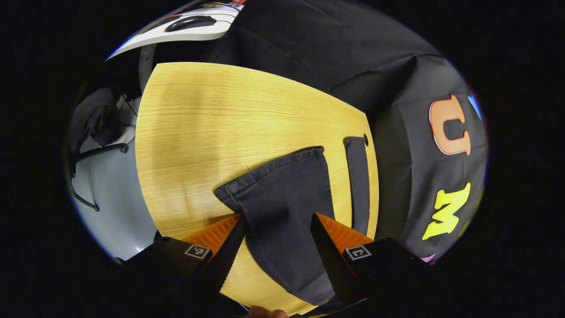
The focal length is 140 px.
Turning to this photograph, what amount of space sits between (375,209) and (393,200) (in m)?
0.132

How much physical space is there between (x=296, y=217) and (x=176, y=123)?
0.185 metres

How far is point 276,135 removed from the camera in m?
0.176

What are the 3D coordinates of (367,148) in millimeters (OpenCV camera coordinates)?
(336, -60, 478)

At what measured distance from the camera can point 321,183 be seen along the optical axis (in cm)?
21.5

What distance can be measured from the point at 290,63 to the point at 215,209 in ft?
2.523

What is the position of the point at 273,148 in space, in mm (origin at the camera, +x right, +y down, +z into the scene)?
(-10, -19, 170)

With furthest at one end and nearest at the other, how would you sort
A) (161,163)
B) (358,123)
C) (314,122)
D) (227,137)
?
(358,123), (314,122), (227,137), (161,163)

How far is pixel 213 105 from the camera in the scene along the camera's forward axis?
125mm

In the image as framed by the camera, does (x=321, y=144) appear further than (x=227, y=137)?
Yes

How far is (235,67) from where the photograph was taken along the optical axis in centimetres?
14.4

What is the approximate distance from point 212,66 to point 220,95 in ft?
0.179

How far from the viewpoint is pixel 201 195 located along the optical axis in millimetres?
108

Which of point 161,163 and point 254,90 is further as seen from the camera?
point 254,90

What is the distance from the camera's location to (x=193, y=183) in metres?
0.105

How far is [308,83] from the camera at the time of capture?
0.667 m

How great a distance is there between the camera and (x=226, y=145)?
132mm

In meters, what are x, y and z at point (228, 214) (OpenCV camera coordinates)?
(-0.053, 0.059, 0.123)

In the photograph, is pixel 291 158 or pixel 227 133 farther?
pixel 291 158

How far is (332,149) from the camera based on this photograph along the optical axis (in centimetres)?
26.5

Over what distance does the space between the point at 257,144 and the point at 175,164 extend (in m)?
0.090

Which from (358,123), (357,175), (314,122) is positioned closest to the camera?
(314,122)

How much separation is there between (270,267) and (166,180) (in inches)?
6.58
